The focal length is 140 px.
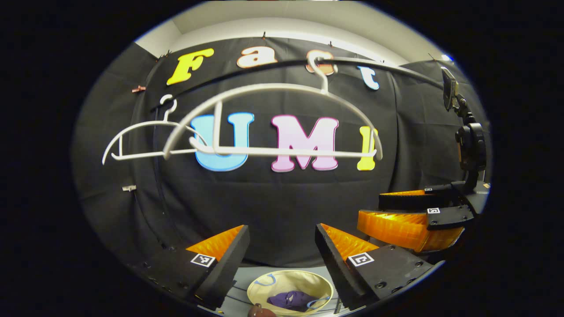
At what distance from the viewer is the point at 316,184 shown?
670 millimetres

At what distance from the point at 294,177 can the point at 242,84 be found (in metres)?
0.61

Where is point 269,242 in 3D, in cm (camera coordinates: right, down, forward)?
(-6.8, 52.2, 66.0)

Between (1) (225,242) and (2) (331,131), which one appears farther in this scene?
(2) (331,131)

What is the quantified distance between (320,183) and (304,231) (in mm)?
320

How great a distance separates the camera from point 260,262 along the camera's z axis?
65.5 cm

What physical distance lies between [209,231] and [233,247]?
755mm

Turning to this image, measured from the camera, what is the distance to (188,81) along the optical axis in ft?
1.90

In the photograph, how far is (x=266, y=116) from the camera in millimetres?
646

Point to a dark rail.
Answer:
[387,68]

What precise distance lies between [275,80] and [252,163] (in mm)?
507

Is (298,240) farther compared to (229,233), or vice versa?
(298,240)

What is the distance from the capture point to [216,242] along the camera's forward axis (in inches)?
4.09

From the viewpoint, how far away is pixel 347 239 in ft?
0.34

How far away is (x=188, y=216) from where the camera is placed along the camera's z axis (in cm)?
62.1

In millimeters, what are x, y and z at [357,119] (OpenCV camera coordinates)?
(435, -263, 696)

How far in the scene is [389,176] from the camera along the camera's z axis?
0.74m

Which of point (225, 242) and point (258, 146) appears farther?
point (258, 146)
